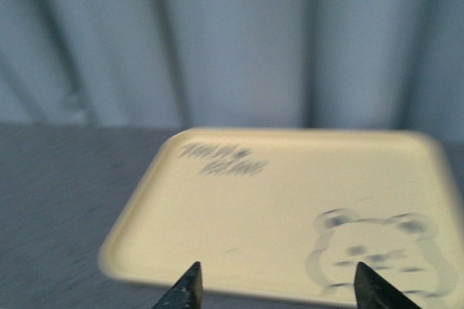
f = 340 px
Query: Relative to where the hand is now, is the rectangular yellow bear-printed tray at (279, 210) left or right?
Options: left | right
Result: right
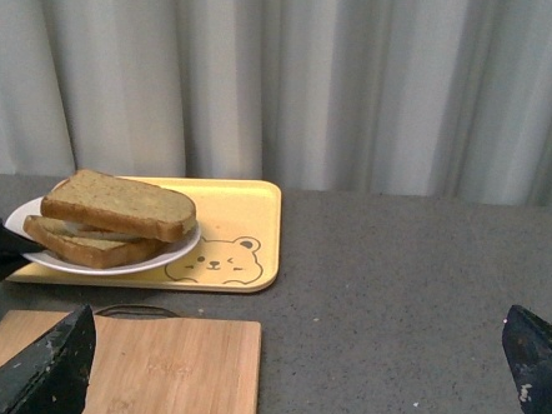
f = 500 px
Query: Relative to where the hand is now, is the plate at (174, 250) left or right?
Options: left | right
Result: left
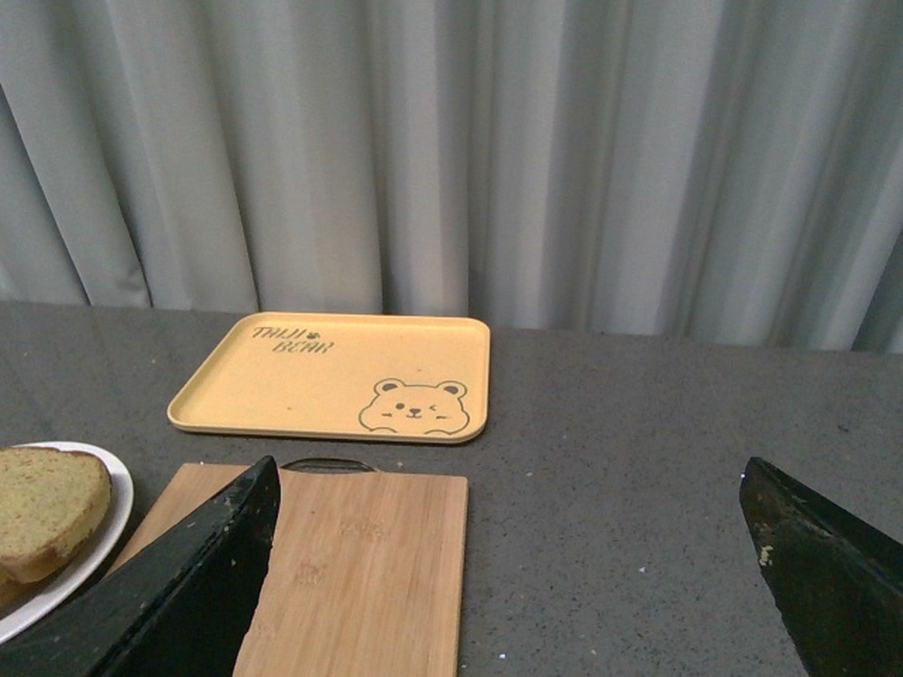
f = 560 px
Query: Relative to where the hand is now, is the plate at (33, 607) left or right?
Options: left | right
Result: left
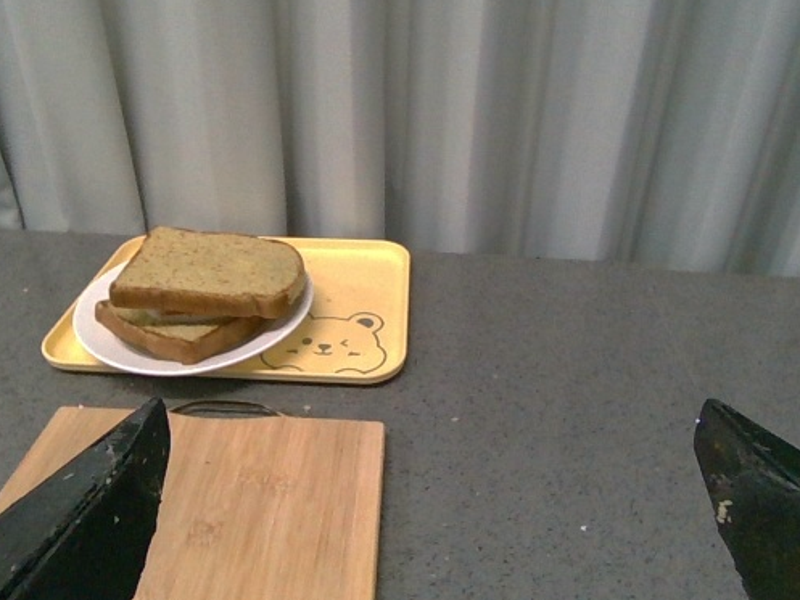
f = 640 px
Query: Relative to where the hand is now, is the cutting board at (266, 538) left or right?
Options: right | left
Result: left
